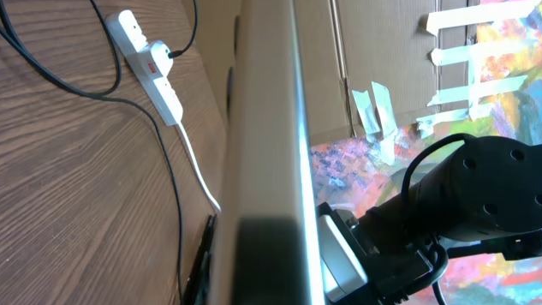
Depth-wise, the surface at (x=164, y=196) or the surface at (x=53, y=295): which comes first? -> The surface at (x=53, y=295).
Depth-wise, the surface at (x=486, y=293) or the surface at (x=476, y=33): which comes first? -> The surface at (x=476, y=33).
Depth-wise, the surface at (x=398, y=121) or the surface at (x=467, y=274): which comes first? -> The surface at (x=398, y=121).
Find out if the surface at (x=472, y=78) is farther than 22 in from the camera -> Yes.
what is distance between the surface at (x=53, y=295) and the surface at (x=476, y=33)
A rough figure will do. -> Approx. 46 in.
